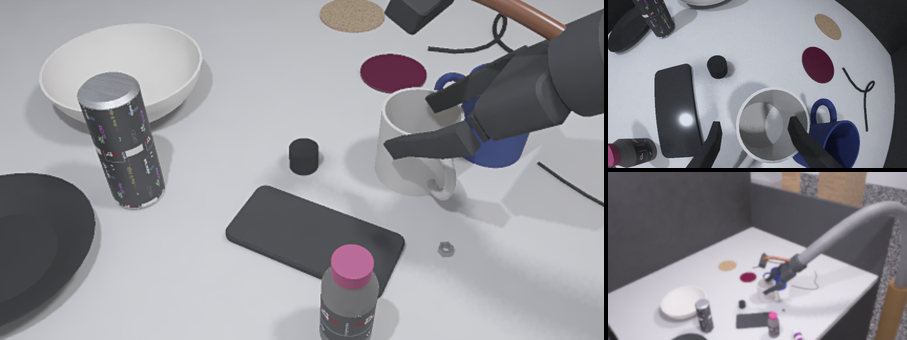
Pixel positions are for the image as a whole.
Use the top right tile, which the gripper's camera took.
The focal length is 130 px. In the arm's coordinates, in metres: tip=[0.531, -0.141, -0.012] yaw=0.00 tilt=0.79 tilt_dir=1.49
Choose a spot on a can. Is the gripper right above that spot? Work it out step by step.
Can: pixel (653, 9)
Spot straight below the gripper: (748, 126)
Offset right in the picture ≈ -0.168 m
Offset up in the picture ≈ 0.185 m
Picture right, in the arm's axes = (cos(yaw), sin(yaw)) = (cos(0.00), sin(0.00)) = (1.000, 0.000)
Picture up, in the arm's axes = (-sin(yaw), cos(yaw)) = (0.000, 1.000)
Move = offset right * picture right + offset up * picture up = -0.168 * (1.000, 0.000) + 0.185 * (0.000, 1.000) = (-0.168, 0.185) m
Goal = tip + move = (0.531, -0.141) + (-0.168, 0.185) = (0.363, 0.044) m
Length of the move = sqrt((-0.168)^2 + 0.185^2) = 0.250 m
Lined up (within 0.02 m)? 0.250 >= 0.02, so no
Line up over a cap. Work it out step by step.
Cap: pixel (718, 67)
Spot straight below the gripper: (748, 126)
Offset right in the picture ≈ -0.046 m
Offset up in the picture ≈ 0.090 m
Picture right, in the arm's axes = (cos(yaw), sin(yaw)) = (cos(0.00), sin(0.00)) = (1.000, 0.000)
Picture up, in the arm's axes = (-sin(yaw), cos(yaw)) = (0.000, 1.000)
Move = offset right * picture right + offset up * picture up = -0.046 * (1.000, 0.000) + 0.090 * (0.000, 1.000) = (-0.046, 0.090) m
Goal = tip + move = (0.531, -0.141) + (-0.046, 0.090) = (0.485, -0.051) m
Length of the move = sqrt((-0.046)^2 + 0.090^2) = 0.101 m
Lined up before moving (within 0.02 m)? 0.101 >= 0.02, so no
